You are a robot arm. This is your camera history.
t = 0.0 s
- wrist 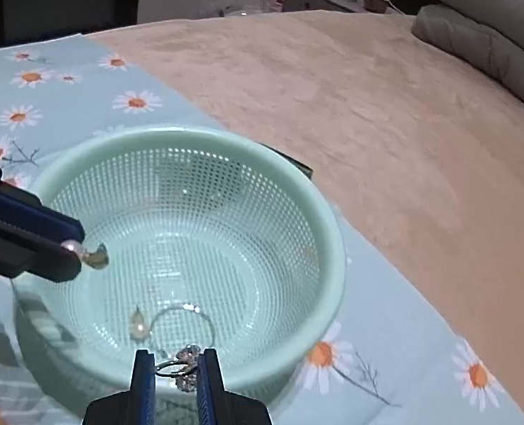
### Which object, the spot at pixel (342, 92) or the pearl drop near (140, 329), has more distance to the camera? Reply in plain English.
It would be the spot at pixel (342, 92).

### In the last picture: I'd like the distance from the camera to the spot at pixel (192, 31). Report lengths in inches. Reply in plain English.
30.5 in, roughly.

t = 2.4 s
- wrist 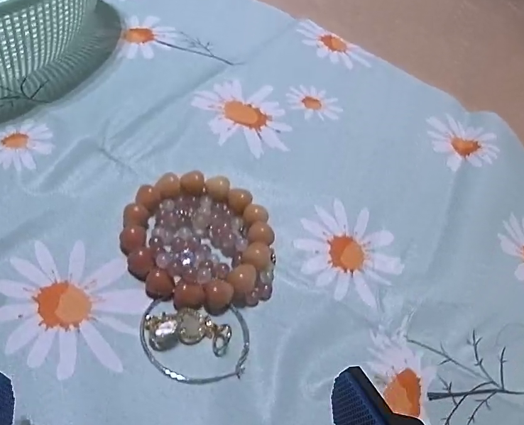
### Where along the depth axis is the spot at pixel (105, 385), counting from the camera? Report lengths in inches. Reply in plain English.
Approximately 5.5 in.

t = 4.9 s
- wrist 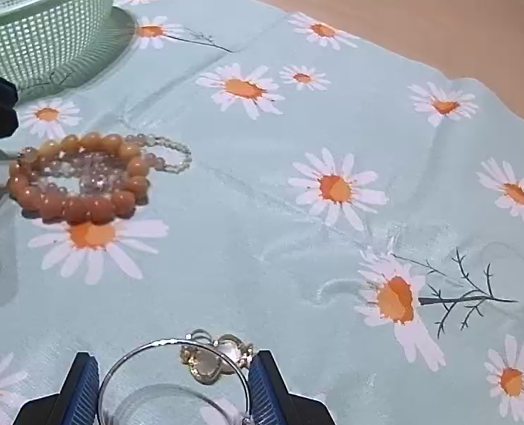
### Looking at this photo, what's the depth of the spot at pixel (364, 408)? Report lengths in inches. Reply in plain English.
6.1 in from the camera.

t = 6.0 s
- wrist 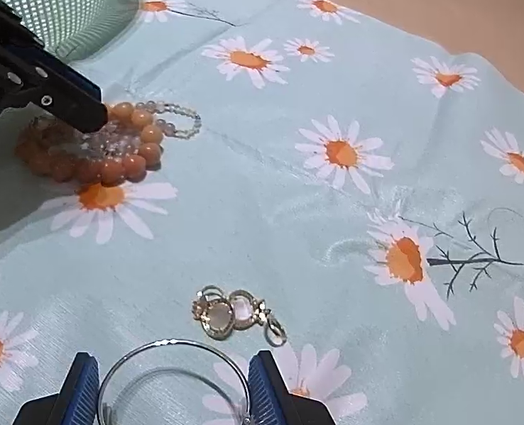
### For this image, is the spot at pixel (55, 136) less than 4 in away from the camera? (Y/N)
N

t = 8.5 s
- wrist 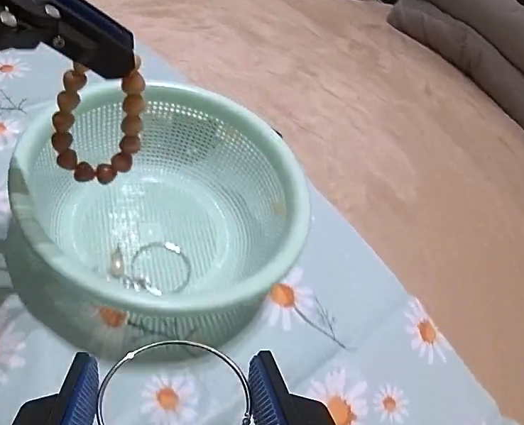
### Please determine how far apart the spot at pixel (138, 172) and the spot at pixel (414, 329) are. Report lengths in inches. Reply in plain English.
Straight line: 11.5 in.

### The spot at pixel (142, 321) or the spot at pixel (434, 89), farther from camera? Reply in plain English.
It would be the spot at pixel (434, 89).

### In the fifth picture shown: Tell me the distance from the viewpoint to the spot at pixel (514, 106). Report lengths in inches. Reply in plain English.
It's roughly 44.4 in from the lens.

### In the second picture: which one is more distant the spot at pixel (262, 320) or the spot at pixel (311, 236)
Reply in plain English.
The farther one is the spot at pixel (311, 236).

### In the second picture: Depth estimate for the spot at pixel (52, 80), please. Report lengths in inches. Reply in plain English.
Its depth is about 9.6 in.

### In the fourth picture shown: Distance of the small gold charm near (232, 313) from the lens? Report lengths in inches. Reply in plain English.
The camera is 6.5 in from the small gold charm near (232, 313).

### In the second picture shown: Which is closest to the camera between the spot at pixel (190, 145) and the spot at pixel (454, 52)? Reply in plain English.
Closer: the spot at pixel (190, 145)

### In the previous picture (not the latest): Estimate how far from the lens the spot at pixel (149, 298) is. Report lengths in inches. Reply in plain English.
The camera is 6.4 in from the spot at pixel (149, 298).

